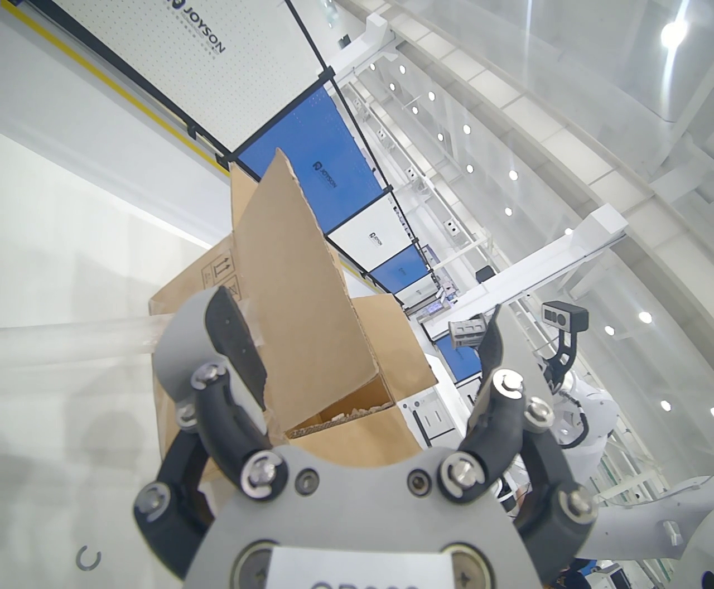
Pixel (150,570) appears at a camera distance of 204 mm.
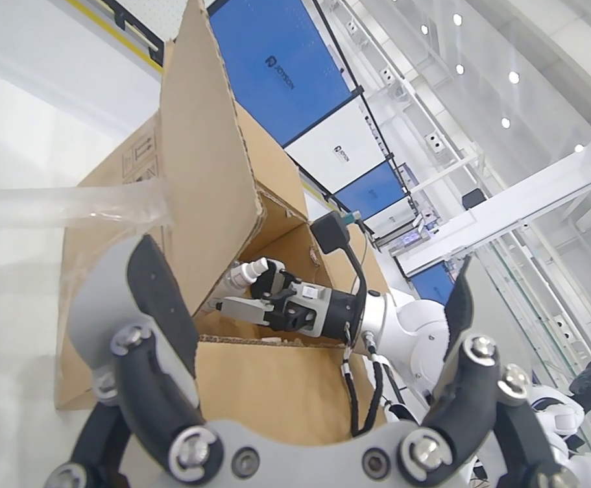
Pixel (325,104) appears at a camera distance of 2953 mm.
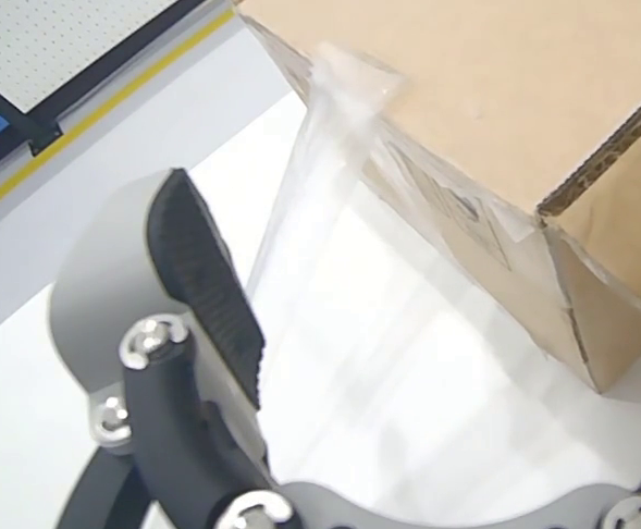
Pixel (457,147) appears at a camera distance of 155 mm.
